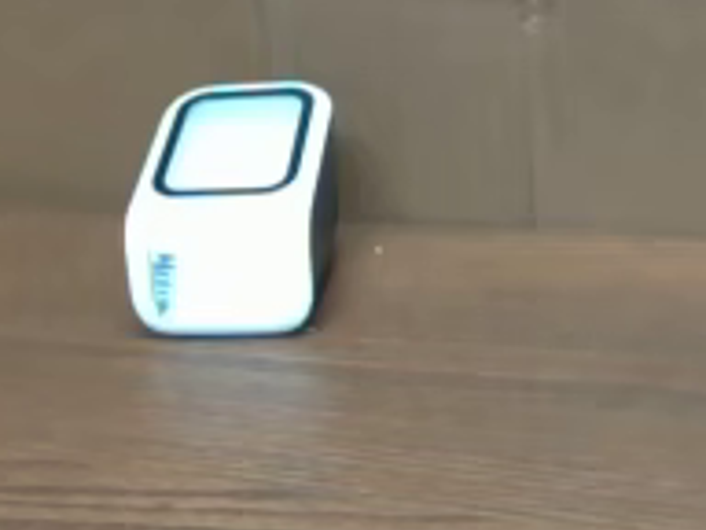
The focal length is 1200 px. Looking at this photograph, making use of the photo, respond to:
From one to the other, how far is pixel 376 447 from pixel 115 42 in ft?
1.14

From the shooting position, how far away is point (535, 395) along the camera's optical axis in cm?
49.0

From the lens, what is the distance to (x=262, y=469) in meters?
0.46

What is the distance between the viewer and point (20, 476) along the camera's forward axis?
1.554ft

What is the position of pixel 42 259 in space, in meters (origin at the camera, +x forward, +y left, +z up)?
(0.681, 0.177, 0.003)

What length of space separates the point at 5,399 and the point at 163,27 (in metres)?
0.26

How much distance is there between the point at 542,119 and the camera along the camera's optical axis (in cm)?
62.6

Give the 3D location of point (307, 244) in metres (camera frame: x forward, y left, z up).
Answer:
(0.547, 0.021, 0.009)

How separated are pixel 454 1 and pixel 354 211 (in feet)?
0.46

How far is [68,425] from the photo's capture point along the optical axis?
1.661 feet

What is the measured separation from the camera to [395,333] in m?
0.56

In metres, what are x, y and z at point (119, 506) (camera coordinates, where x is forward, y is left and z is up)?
(0.448, 0.088, -0.091)

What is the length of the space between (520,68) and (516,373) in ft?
0.61

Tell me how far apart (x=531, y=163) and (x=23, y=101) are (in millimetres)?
329

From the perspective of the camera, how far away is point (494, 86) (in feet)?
2.06

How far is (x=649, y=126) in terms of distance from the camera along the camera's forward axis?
606mm

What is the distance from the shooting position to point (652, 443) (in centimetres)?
45.1
